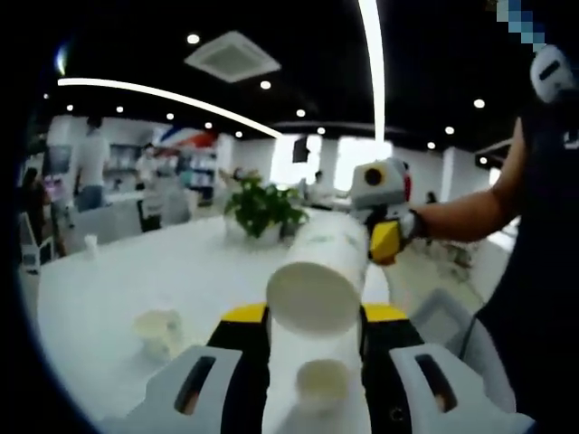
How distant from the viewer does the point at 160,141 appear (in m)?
3.62

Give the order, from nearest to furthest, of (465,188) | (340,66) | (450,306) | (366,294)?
(450,306) < (366,294) < (340,66) < (465,188)

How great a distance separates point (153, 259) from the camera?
552 millimetres

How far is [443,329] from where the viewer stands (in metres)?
0.29

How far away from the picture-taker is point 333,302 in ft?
0.34

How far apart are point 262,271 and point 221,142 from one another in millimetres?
6082

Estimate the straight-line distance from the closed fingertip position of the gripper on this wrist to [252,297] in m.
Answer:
0.43

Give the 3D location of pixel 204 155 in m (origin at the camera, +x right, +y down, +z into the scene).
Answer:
(-3.129, -2.013, 4.941)

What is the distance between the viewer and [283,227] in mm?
906

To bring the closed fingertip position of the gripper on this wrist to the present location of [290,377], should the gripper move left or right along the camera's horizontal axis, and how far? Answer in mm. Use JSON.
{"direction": "left", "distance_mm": 28}

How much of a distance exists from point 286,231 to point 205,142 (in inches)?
219.87

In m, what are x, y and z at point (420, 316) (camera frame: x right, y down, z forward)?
(0.259, 0.217, 0.352)

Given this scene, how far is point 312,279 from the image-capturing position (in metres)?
0.10

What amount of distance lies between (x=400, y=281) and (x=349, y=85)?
320.9 cm

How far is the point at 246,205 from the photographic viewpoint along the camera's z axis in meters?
0.80

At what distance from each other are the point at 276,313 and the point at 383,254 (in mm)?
106

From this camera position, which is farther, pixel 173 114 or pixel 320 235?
pixel 173 114

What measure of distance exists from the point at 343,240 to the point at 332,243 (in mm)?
11

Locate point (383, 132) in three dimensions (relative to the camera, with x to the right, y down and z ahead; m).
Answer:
(1.807, -2.155, 4.037)

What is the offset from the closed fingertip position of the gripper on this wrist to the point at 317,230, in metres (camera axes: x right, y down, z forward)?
(0.009, -0.044, 0.017)

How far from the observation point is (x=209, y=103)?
3.12 metres

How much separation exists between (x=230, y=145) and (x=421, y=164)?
19.469ft

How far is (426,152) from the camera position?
4350 mm

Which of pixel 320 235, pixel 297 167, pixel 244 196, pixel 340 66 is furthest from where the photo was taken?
pixel 297 167

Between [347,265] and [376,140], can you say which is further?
[376,140]

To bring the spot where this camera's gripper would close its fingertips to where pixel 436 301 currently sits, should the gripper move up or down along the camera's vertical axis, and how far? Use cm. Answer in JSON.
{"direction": "down", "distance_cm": 12.7}
